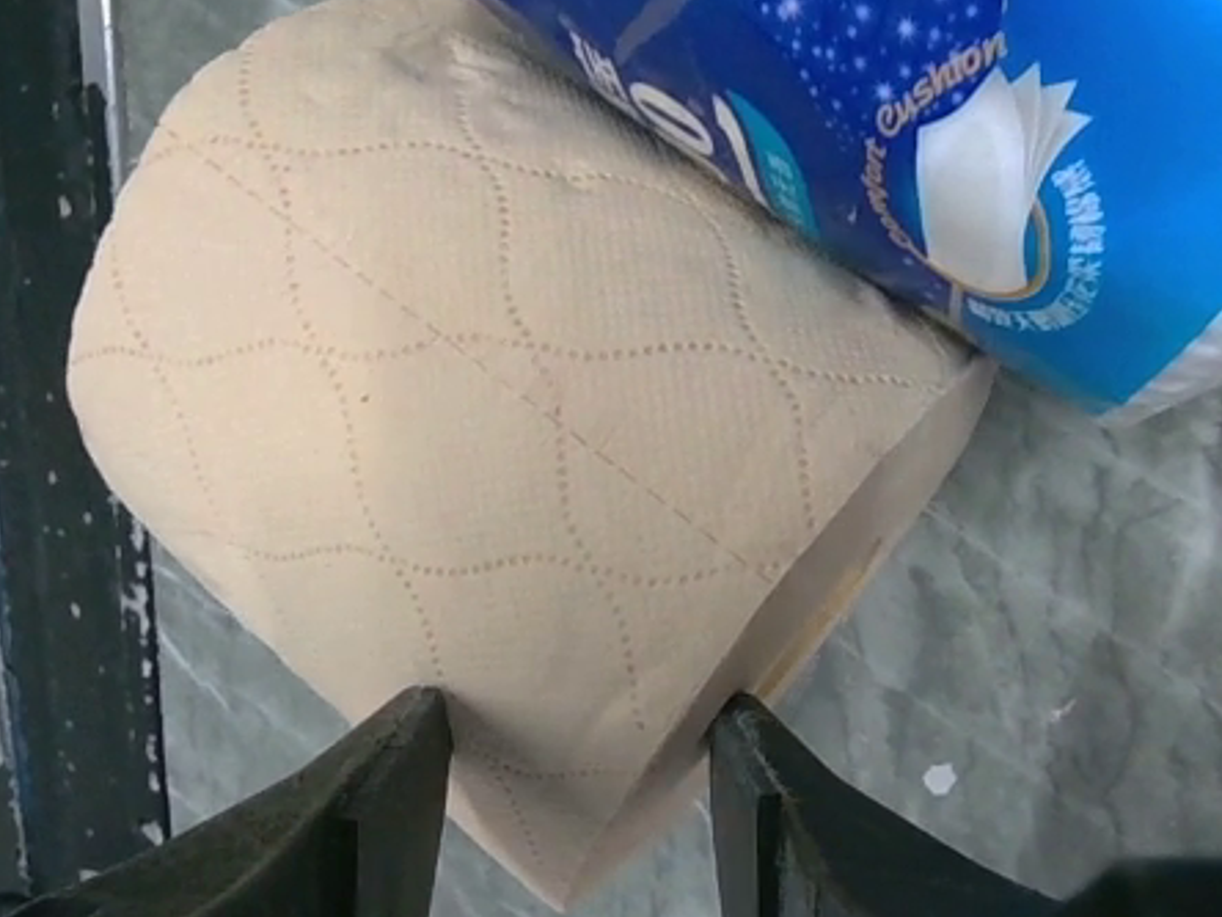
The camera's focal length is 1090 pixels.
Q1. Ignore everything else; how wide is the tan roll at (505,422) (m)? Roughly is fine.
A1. About 0.12 meters

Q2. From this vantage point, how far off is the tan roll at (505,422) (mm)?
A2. About 137 millimeters

